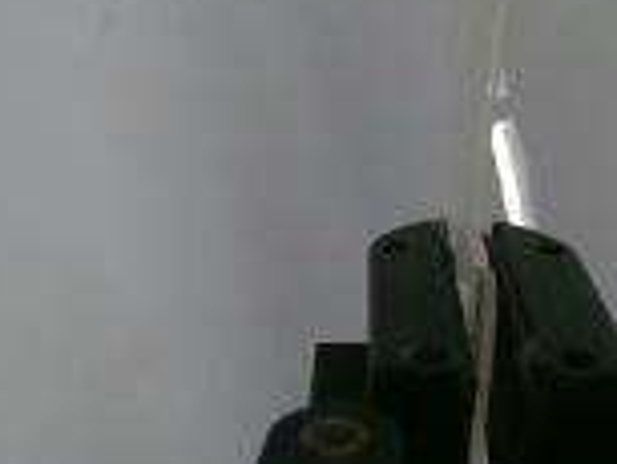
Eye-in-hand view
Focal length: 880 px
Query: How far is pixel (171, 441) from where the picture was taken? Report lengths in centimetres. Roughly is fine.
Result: ~15 centimetres
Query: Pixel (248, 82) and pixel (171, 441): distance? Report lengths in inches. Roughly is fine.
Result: ~3 inches
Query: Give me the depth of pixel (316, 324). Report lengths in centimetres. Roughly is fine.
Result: ~16 centimetres
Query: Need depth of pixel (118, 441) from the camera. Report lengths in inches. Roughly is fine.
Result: ~6 inches
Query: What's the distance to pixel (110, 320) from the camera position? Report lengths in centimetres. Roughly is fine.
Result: ~16 centimetres
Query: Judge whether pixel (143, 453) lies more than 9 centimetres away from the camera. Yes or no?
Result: yes
